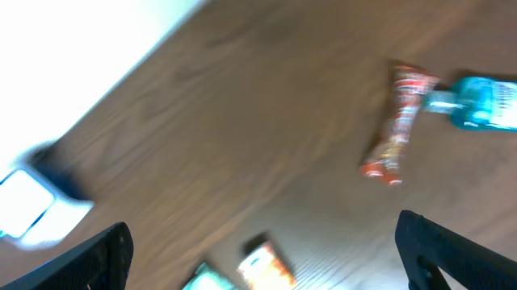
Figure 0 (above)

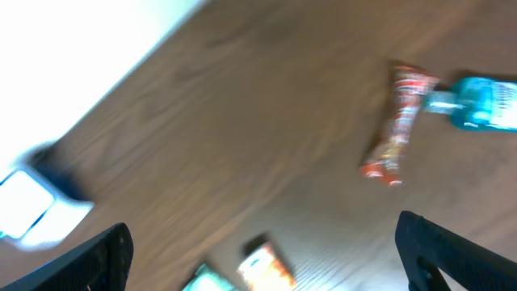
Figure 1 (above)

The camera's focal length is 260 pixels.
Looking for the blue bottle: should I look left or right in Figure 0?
right
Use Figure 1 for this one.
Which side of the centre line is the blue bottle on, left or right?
right
